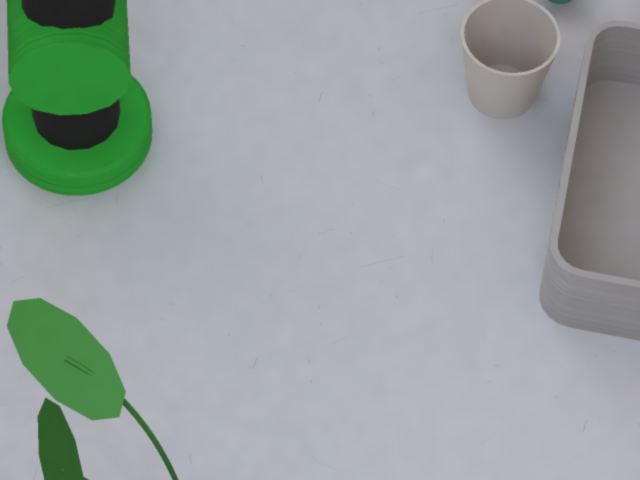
the cup at x=507, y=55 camera distance (meters)	2.18
the spot at pixel x=619, y=218 z distance from camera (meters)	2.10
camera-to-spot at pixel x=159, y=460 distance (meters)	1.97
the spot at pixel x=372, y=234 depth from viewpoint (meters)	2.09
est. distance the spot at pixel x=159, y=460 to the cup at x=507, y=55 (meters)	0.51
the spot at pixel x=588, y=193 depth (meters)	2.12
the spot at pixel x=604, y=74 z distance from camera (meters)	2.18
Euclidean the spot at pixel x=588, y=193–the spot at pixel x=495, y=240 (meters)	0.10
